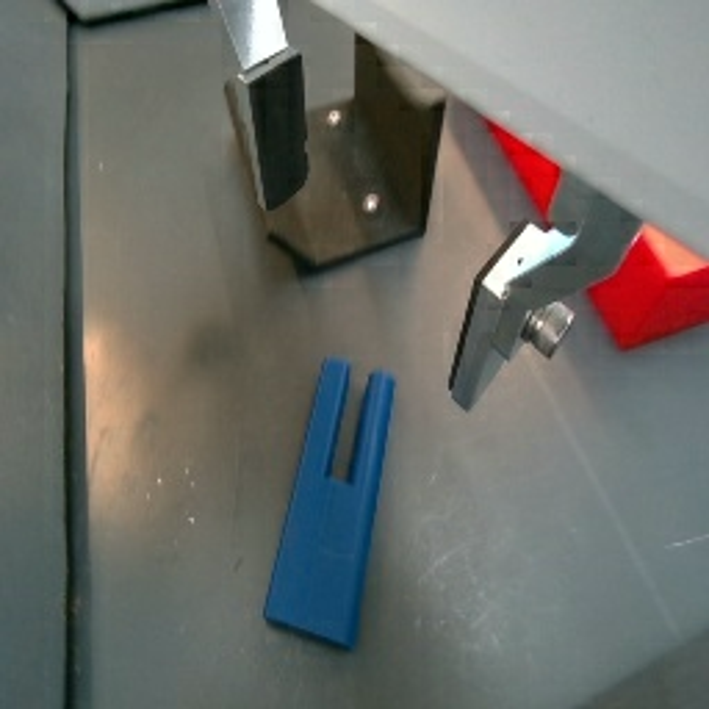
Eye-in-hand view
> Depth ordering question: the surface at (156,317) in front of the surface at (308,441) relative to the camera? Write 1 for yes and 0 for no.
0
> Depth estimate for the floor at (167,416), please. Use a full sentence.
In camera coordinates, the floor at (167,416) has a depth of 9.1 inches.
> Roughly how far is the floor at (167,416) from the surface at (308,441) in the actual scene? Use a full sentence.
The floor at (167,416) and the surface at (308,441) are 3.2 inches apart.
